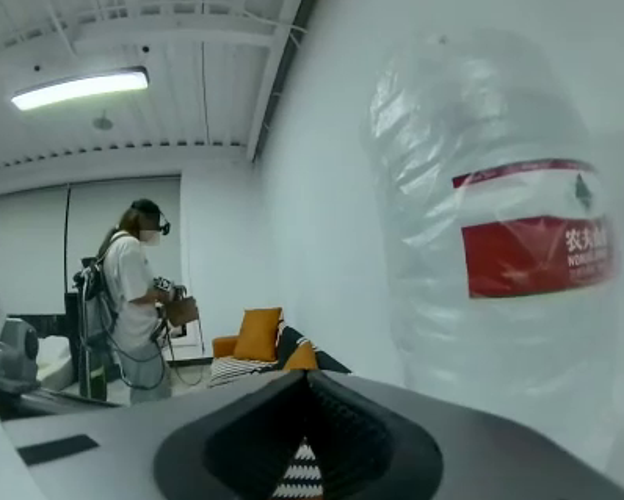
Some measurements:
distance the surface at x=223, y=348 and the bottle at x=504, y=259
[metres] Roughly is fine. Answer in JSON. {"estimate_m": 2.2}
I'm wondering how far the surface at x=497, y=337 is from the surface at x=246, y=253. [metres] Roughly is fine. Answer in JSON. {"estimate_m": 2.9}
What is the true 3D distance from the surface at x=422, y=275 to the surface at x=116, y=202, in metres? Roughly is fine. Answer in JSON. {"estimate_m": 3.6}
I want to know how far the surface at x=422, y=275 is from the camera. [metres] Roughly is fine. Answer in JSON. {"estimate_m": 0.2}
Work out how far the surface at x=116, y=202 is from the camera's viewpoint. [metres] Roughly is fine. Answer in JSON. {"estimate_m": 2.6}
Looking at this photo, what's the depth of the surface at x=246, y=253, in metres? Roughly is fine. Answer in JSON. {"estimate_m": 2.9}
How far back from the lens is the surface at x=333, y=96, in metres? Roughly is fine. Answer in JSON. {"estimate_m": 1.0}
depth of the surface at x=223, y=348
[metres] Roughly is fine. Answer in JSON. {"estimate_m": 2.0}
